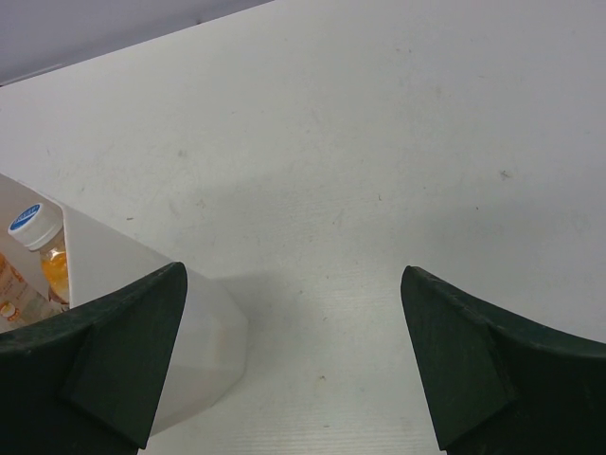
Q: Which one is closer up, the surface at (313, 81) or the surface at (437, 310)?
(a) the surface at (437, 310)
(b) the surface at (313, 81)
A: (a) the surface at (437, 310)
Q: Compute the depth of the surface at (531, 91) in camera coordinates.
(a) 317 millimeters
(b) 626 millimeters
(c) 880 millimeters
(d) 445 millimeters
A: (d) 445 millimeters
Q: What's the depth to the surface at (436, 71)?
(a) 491 millimeters
(b) 2216 millimeters
(c) 1043 millimeters
(d) 4709 millimeters
A: (a) 491 millimeters
Q: If you stretched a string from the surface at (167, 277) straight to the surface at (41, 327), how long would it be?
(a) 72 millimeters
(b) 113 millimeters
(c) 46 millimeters
A: (c) 46 millimeters
Q: Distance of the surface at (41, 327) from the lens?
(a) 242 millimeters
(b) 141 millimeters
(c) 48 millimeters
(d) 82 millimeters
A: (d) 82 millimeters
Q: How far into the scene is the surface at (171, 341), counting from the camera?
(a) 133 millimeters
(b) 69 millimeters
A: (a) 133 millimeters
Q: quick q: the surface at (167, 277) under 60 millimeters from the cam?
(a) No
(b) Yes
A: (a) No
